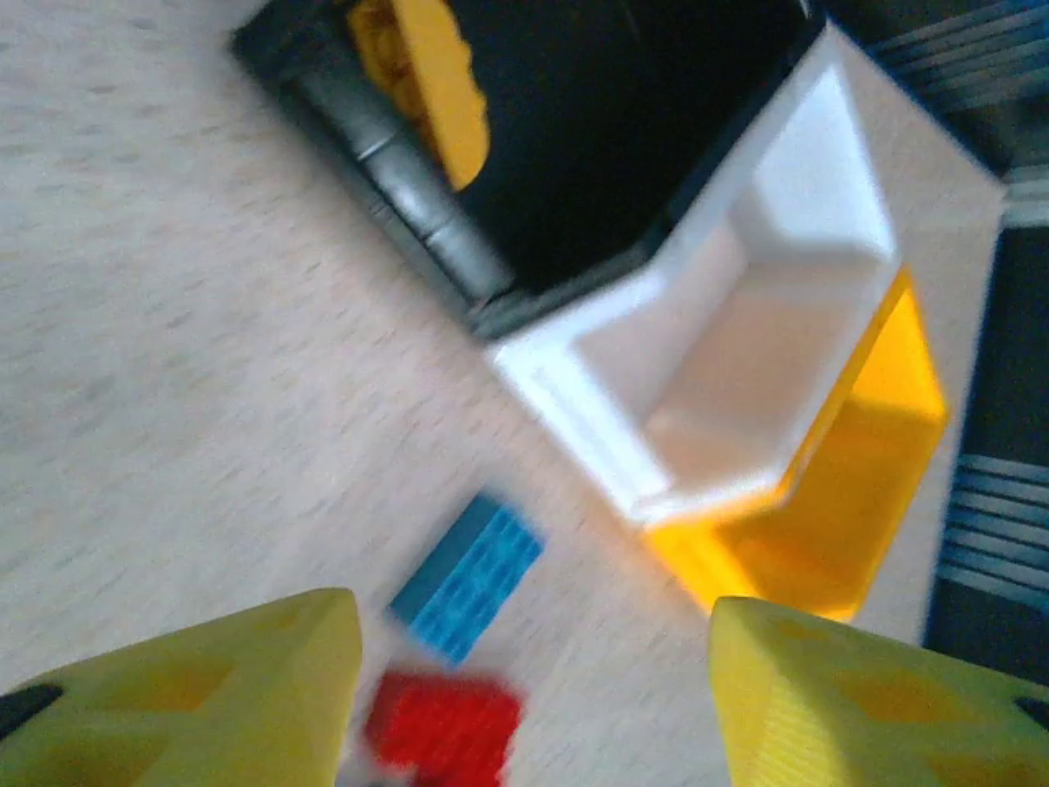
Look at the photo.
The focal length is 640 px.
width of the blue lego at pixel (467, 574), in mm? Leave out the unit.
36

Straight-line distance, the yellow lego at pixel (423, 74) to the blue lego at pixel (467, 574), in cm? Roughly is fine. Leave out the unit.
18

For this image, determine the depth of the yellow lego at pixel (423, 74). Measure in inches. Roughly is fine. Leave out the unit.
8

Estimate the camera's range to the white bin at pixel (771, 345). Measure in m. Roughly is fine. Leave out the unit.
0.31

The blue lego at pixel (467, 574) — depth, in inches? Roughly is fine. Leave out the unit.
10

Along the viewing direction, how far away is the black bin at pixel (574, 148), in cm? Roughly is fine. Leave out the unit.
28

